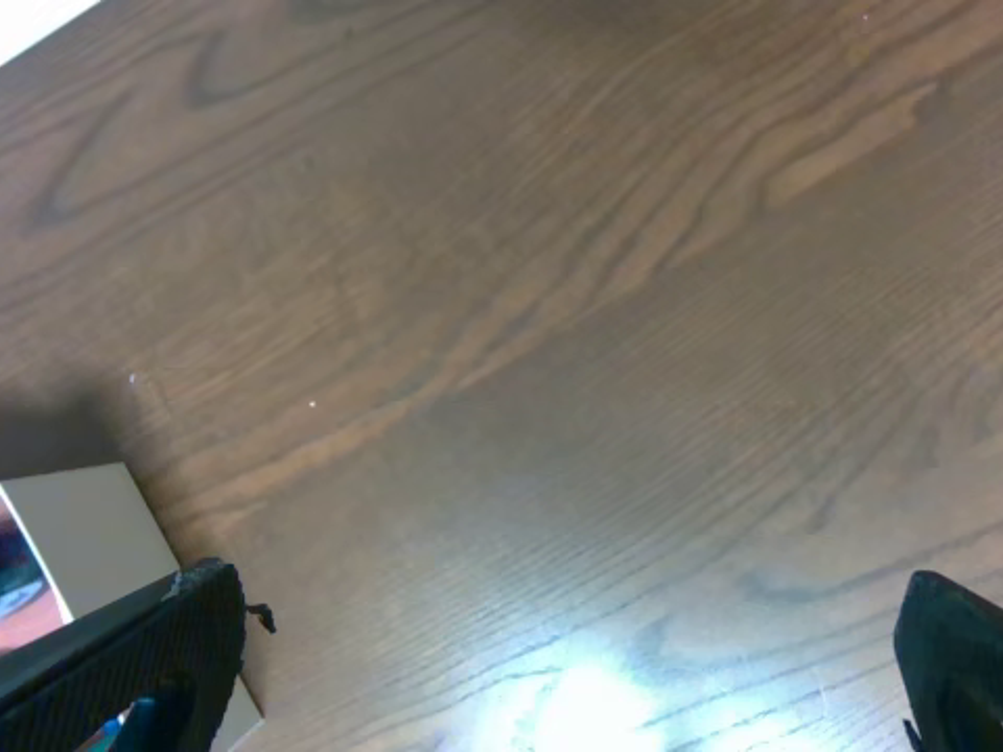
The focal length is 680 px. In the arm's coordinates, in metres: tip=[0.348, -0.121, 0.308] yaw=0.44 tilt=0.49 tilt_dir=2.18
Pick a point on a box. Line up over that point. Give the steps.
Box: pixel (78, 510)
Going straight down, the gripper lands at: (612, 459)
Offset right in the image ≈ -0.303 m
Offset up in the image ≈ -0.030 m
Image right, in the arm's axes = (cos(yaw), sin(yaw)) = (cos(0.44), sin(0.44)) = (0.905, 0.426)
Image up, in the arm's axes = (-sin(yaw), cos(yaw)) = (-0.426, 0.905)
Move = offset right × image right + offset up × image up = -0.303 × (0.905, 0.426) + (-0.030) × (-0.426, 0.905) = (-0.261, -0.156) m
New position = tip + move = (0.348, -0.121) + (-0.261, -0.156) = (0.087, -0.277) m
Distance to move = √((-0.261)² + (-0.156)²) = 0.304 m
Lined up to begin with (within 0.02 m)? 0.304 ≥ 0.02, so no
